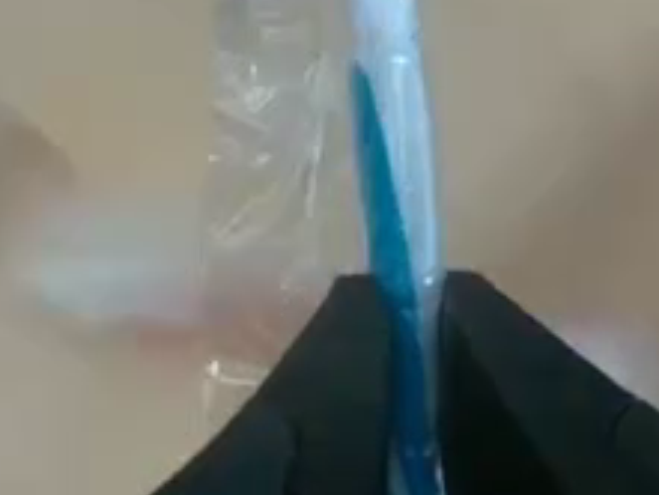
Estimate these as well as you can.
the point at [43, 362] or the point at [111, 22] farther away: point at [111, 22]
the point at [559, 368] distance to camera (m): 0.082
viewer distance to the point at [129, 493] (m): 0.230
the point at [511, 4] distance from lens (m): 0.330
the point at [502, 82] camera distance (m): 0.311
